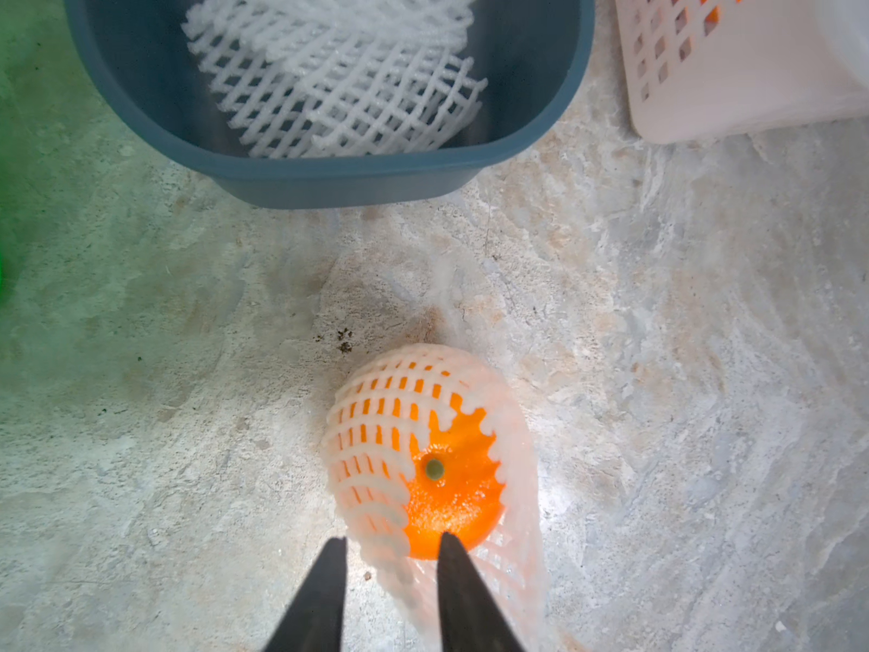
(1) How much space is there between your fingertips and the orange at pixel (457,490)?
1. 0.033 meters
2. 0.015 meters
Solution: 1
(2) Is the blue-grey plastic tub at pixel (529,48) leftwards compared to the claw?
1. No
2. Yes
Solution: 1
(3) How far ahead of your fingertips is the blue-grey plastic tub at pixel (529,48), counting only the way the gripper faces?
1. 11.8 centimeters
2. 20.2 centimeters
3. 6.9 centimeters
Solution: 1
